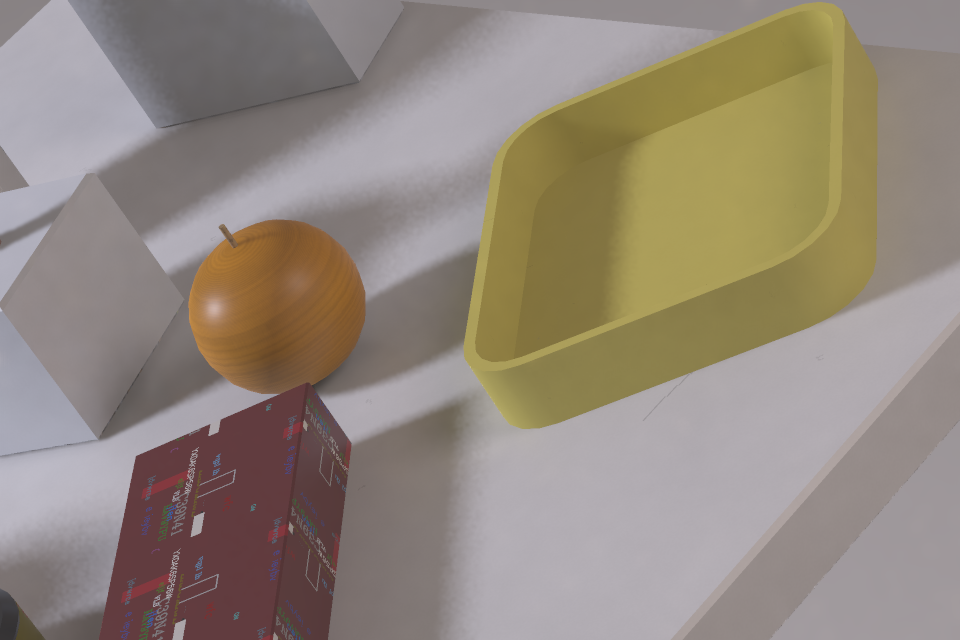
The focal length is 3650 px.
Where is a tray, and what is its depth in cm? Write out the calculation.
Pixel: (677, 218)
Edge pixels: (470, 303), (876, 135)
Span in the image = sqrt((876 - 470)^2 + (303 - 135)^2) = 439 px
Real span ≈ 15.9 cm
Depth = focal length * real span / span in the image = 3650 * 15.9 / 439 = 132.2 cm
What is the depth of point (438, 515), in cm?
127.9
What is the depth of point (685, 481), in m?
1.218
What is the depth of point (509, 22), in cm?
154.8
